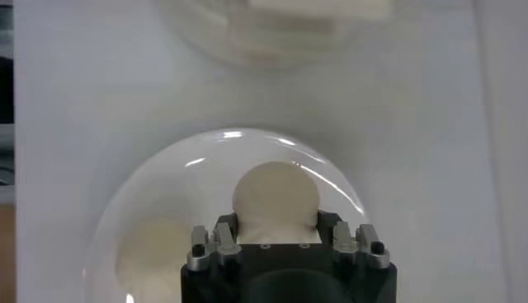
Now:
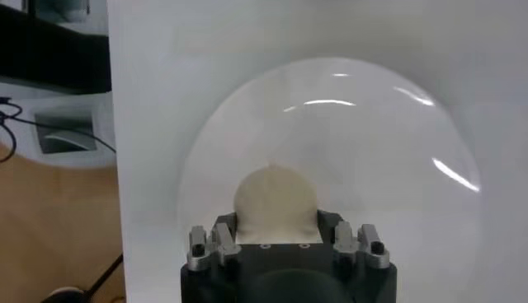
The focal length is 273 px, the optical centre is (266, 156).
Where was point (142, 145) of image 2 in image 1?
[48, 209]
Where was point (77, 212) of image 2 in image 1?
out of view
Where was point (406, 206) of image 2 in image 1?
hidden
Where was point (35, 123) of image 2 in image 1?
out of view
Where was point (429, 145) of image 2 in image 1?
[335, 209]
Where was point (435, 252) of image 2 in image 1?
out of view
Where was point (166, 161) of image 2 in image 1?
[75, 226]
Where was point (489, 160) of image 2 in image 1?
[389, 219]
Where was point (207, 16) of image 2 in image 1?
[126, 79]
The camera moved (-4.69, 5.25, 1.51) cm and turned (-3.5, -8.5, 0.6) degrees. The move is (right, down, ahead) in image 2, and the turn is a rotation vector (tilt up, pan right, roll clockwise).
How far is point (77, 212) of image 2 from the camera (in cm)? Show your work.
In image 1: out of view, so can't triangulate
Depth ≈ 100.8 cm
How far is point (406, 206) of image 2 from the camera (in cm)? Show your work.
In image 1: hidden, so can't triangulate
Depth ≈ 29.4 cm
